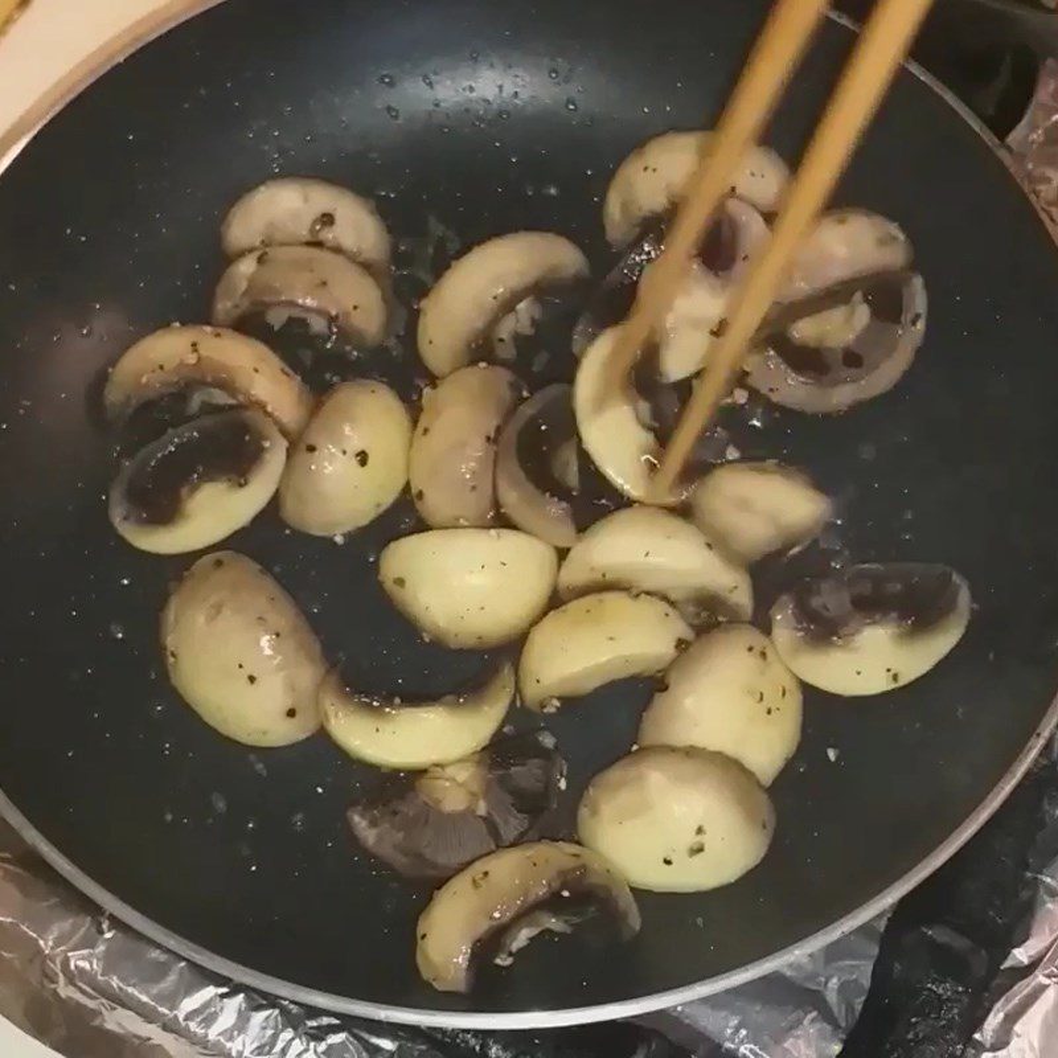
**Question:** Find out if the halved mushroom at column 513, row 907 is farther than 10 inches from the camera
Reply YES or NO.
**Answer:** YES.

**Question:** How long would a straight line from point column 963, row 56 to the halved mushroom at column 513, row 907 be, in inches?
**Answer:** 9.1

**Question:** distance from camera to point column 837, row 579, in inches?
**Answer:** 17.9

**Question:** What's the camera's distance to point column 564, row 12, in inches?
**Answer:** 19.4

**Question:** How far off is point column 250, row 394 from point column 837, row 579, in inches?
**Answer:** 5.5

